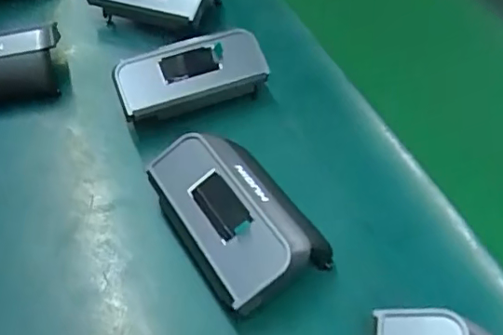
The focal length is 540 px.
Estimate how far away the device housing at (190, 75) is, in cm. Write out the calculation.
Endpoints: (119, 97), (263, 53)
True size ≈ 7.7 cm
Size in the image = √((263 - 119)² + (97 - 53)²) = 151 px
Depth = focal length · true size / size in the image = 540 · 7.7 / 151 = 27.5 cm
